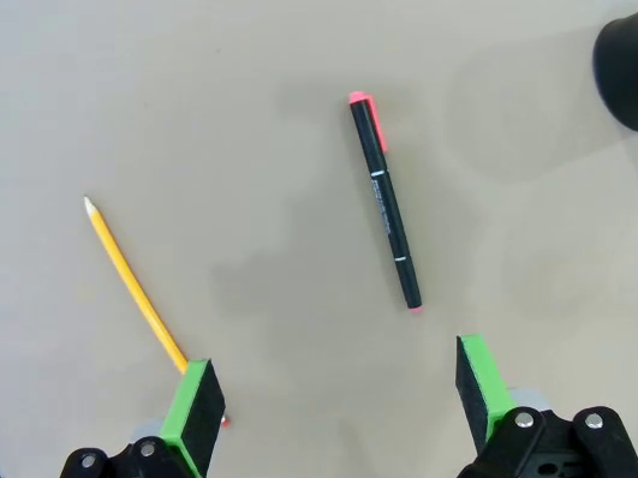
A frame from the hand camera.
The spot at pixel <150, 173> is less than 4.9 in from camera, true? nope
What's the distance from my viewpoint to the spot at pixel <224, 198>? Measured from the camera, the spot at pixel <224, 198> is 264 mm away.
